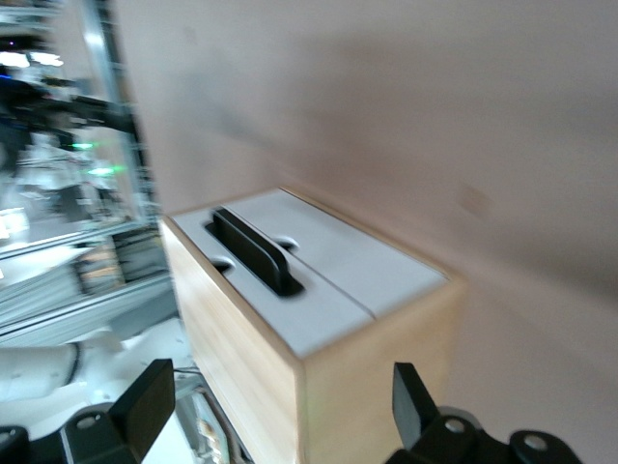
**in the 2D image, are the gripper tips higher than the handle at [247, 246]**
No

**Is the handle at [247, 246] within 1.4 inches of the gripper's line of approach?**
No

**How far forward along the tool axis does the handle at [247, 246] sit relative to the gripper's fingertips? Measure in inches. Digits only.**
9

